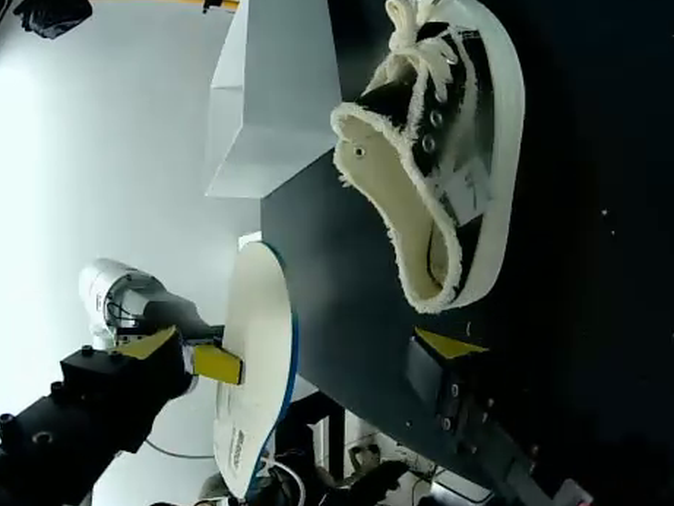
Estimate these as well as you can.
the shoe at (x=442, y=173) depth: 0.168 metres.
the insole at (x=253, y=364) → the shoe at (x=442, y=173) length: 0.169 metres.
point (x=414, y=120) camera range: 0.154 metres.
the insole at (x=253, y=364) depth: 0.193 metres.
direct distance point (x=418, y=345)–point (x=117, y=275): 0.363 metres.
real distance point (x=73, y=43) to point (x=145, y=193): 1.078 metres.
